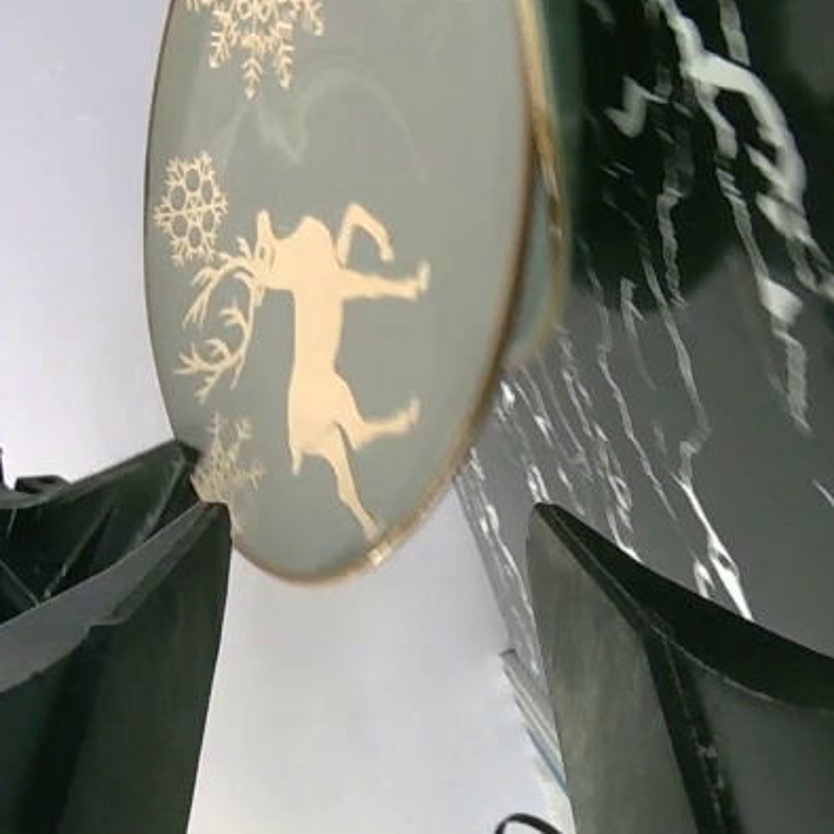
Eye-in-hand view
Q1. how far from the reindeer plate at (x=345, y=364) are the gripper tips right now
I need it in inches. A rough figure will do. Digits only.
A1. 3

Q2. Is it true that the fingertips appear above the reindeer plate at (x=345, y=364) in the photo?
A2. no

